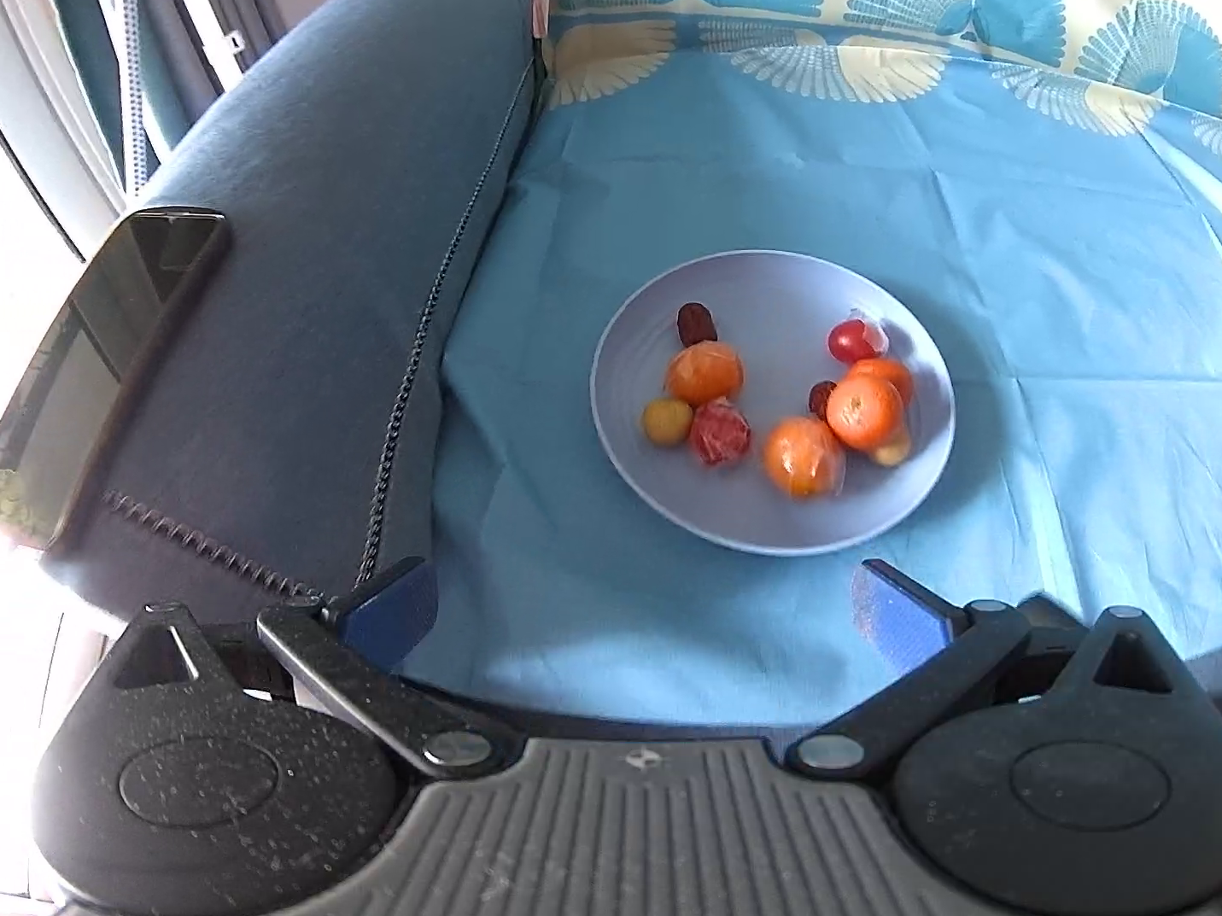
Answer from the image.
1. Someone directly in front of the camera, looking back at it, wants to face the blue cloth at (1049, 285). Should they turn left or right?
left
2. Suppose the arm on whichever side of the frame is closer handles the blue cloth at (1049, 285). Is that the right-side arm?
yes
